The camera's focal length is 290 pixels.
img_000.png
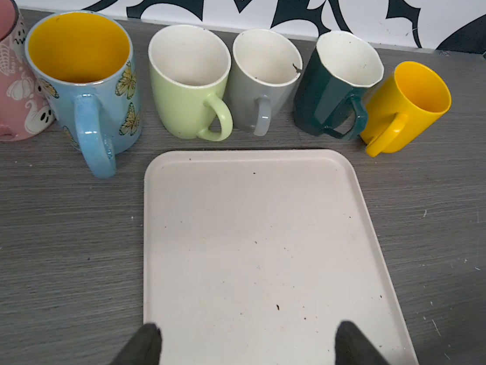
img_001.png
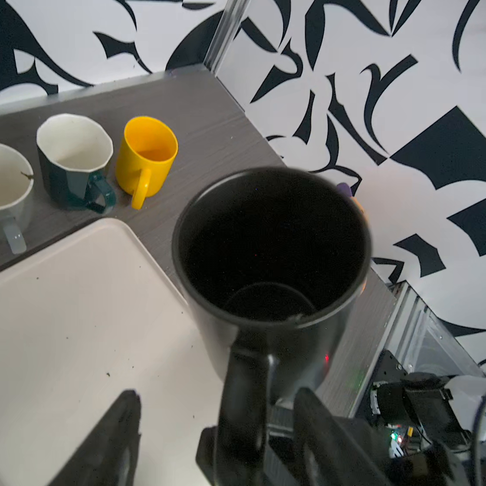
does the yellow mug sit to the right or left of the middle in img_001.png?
left

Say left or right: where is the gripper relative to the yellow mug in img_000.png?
left

